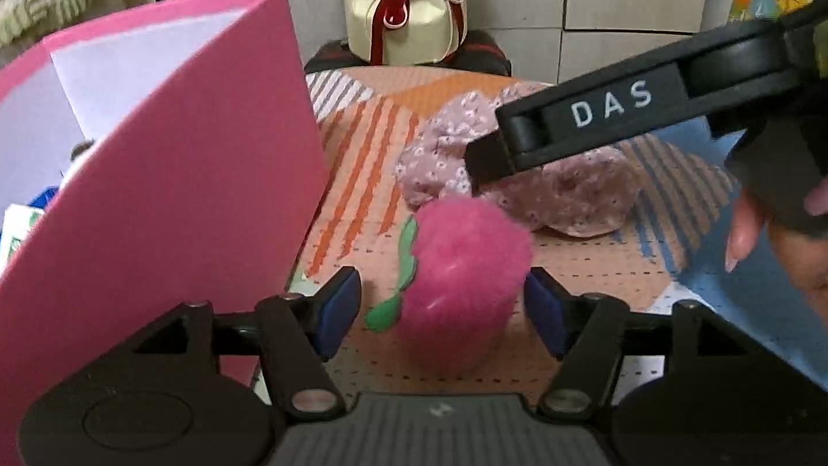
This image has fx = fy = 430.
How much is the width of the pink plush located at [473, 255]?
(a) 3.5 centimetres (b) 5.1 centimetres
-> a
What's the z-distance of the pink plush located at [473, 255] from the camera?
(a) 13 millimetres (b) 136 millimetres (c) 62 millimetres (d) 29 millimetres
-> b
